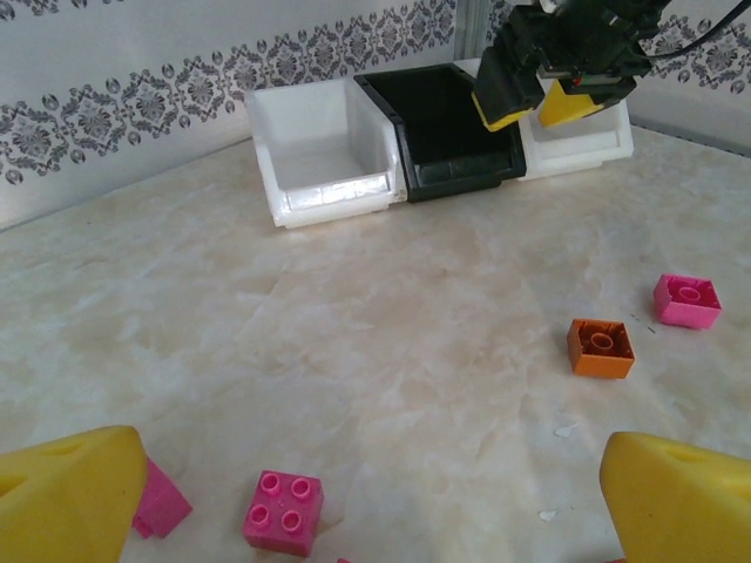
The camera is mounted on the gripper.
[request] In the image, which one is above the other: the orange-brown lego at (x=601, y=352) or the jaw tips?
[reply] The orange-brown lego at (x=601, y=352).
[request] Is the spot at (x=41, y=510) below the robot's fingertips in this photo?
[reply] Yes.
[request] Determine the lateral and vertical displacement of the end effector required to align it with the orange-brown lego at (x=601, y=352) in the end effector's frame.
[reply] 14.4 centimeters to the right / 9.2 centimeters down.
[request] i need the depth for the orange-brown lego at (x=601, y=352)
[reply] 28.8 centimeters.
